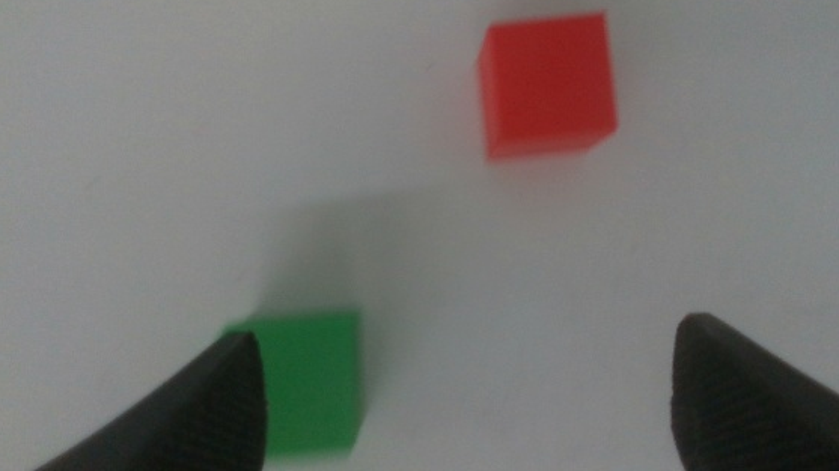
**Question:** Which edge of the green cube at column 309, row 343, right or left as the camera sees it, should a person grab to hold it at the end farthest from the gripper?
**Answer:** Left.

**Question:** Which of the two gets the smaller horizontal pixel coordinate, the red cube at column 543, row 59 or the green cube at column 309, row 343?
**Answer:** The green cube.

